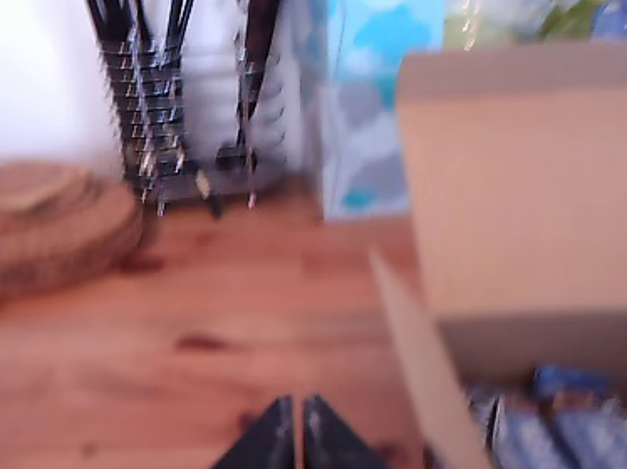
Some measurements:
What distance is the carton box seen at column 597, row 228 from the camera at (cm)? ~36.2cm.
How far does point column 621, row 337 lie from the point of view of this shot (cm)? ~34.8cm.
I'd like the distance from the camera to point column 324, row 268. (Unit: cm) ~56.1cm.
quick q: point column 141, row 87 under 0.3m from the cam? No.
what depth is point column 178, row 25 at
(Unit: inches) ~25.3in.
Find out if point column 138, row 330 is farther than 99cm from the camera No.
